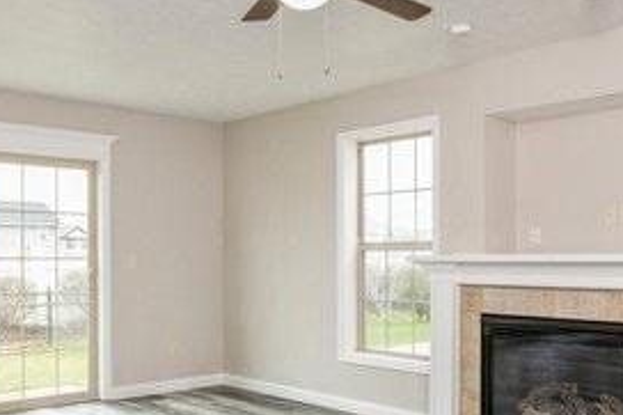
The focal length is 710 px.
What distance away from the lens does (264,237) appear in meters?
6.90

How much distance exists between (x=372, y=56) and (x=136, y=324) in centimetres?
344

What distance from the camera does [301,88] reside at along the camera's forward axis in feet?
19.4

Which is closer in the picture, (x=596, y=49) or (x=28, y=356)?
(x=596, y=49)

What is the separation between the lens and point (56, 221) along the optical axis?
21.0 feet

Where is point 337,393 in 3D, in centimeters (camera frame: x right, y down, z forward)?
(23, 161, 604)

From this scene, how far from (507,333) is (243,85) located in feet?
9.34

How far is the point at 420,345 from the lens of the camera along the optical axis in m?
5.58

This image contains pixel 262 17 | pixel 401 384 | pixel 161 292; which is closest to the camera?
pixel 262 17

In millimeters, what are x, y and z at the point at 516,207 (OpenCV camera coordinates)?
(1508, 11, 5177)

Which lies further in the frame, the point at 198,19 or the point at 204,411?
the point at 204,411

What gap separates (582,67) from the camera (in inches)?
177

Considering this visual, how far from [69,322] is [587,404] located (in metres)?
4.47

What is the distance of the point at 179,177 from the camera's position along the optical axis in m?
7.14

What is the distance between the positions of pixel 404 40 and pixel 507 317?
1901 mm

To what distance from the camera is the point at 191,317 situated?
7.12 metres

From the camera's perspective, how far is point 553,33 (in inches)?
176

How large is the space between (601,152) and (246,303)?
3.75 m

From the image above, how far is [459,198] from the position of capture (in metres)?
5.18

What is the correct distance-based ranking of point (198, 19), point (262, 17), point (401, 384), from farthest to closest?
point (401, 384)
point (198, 19)
point (262, 17)

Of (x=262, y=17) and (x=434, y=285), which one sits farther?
(x=434, y=285)

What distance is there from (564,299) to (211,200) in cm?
409

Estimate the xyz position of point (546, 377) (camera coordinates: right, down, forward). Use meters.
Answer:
(1.48, 1.07, 4.35)
